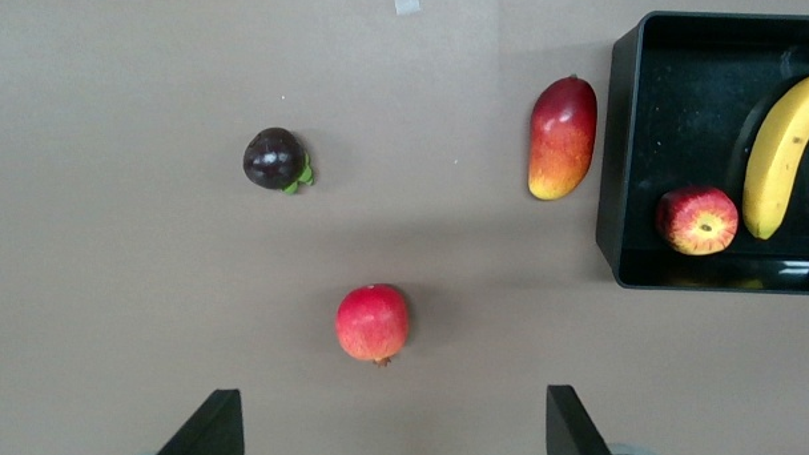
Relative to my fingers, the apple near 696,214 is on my right.
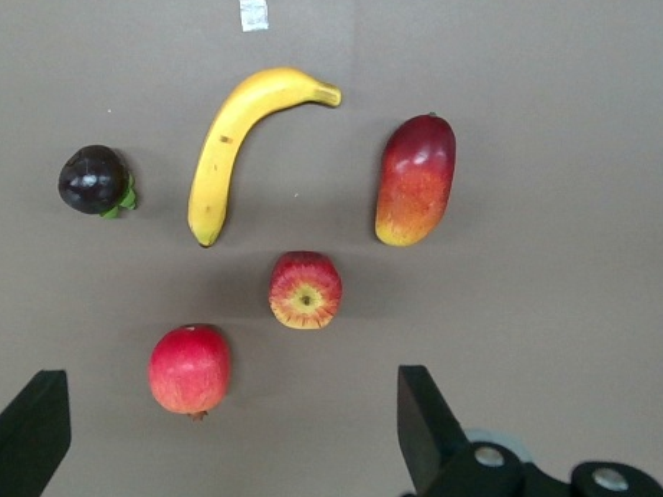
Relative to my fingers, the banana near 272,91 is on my right.
